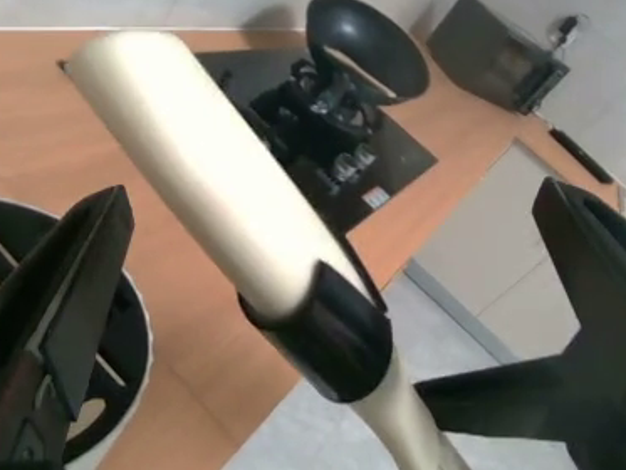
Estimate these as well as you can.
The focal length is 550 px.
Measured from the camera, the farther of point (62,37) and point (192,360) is point (62,37).
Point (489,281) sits 192 cm from the camera.
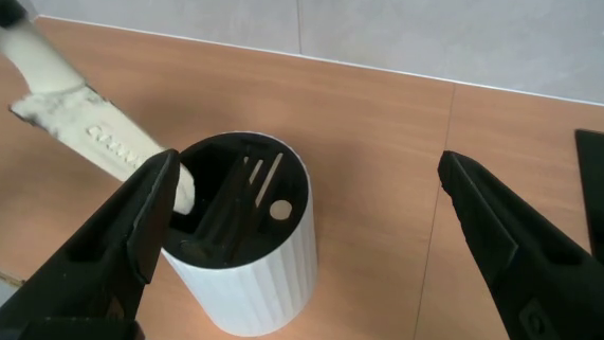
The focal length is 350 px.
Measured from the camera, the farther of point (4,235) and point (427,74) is point (427,74).
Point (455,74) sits 69 cm from the camera.
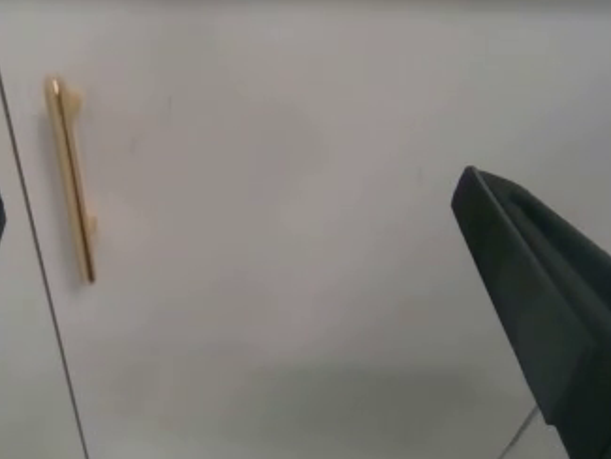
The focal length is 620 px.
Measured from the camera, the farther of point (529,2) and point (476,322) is point (476,322).
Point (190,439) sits 60 cm from the camera.
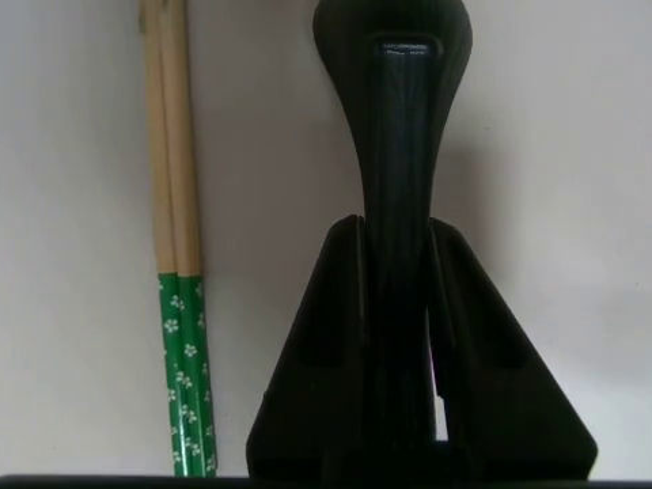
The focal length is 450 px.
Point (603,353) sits 16 cm from the camera.
